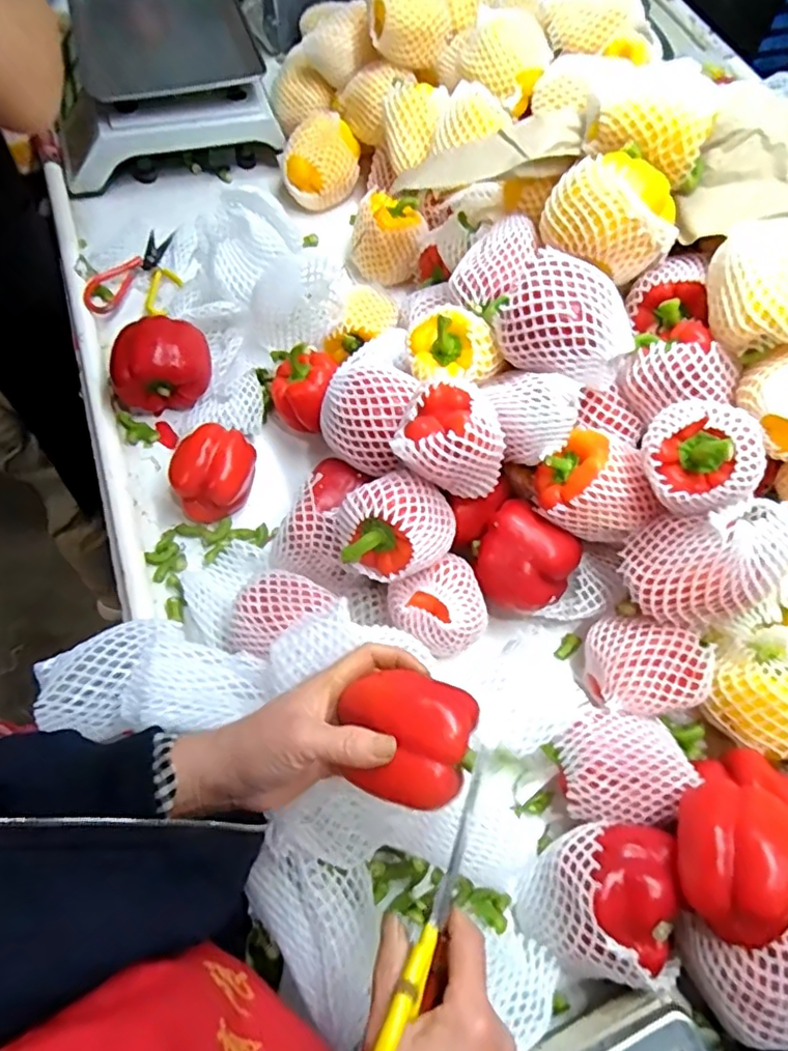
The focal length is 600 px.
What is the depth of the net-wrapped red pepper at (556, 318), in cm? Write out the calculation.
Endpoints: (508, 289), (632, 352)
Physical size ~ 12.4 cm
Size in pixels = sqrt((632 - 508)**2 + (352 - 289)**2) = 139 px
Distance from the camera = focal length * physical size / size in pixels = 600 * 12.4 / 139 = 53.5 cm
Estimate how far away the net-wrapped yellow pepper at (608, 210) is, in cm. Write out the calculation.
Endpoints: (558, 181), (671, 249)
Physical size ~ 12.1 cm
Size in pixels = sqrt((671 - 558)**2 + (249 - 181)**2) = 132 px
Distance from the camera = focal length * physical size / size in pixels = 600 * 12.1 / 132 = 55.0 cm
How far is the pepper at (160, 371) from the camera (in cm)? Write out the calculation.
Endpoints: (109, 365), (211, 365)
Physical size ~ 11.6 cm
Size in pixels = 211 - 109 = 102 px
Distance from the camera = focal length * physical size / size in pixels = 600 * 11.6 / 102 = 68.2 cm
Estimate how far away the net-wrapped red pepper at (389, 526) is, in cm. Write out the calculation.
Endpoints: (338, 526), (455, 526)
Physical size ~ 10.2 cm
Size in pixels = 455 - 338 = 117 px
Distance from the camera = focal length * physical size / size in pixels = 600 * 10.2 / 117 = 52.3 cm
